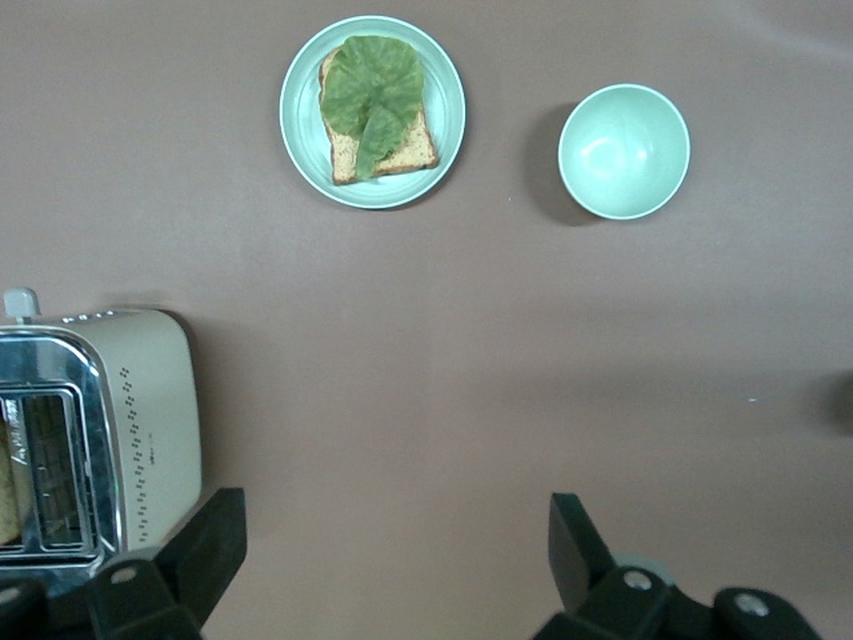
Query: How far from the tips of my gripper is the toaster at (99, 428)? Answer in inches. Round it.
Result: About 15 in.
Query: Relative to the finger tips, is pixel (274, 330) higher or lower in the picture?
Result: Higher.
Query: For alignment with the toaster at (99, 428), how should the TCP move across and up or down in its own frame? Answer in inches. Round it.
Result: Left: 11 in and down: 2 in.
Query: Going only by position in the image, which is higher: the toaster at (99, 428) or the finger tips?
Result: The toaster at (99, 428).
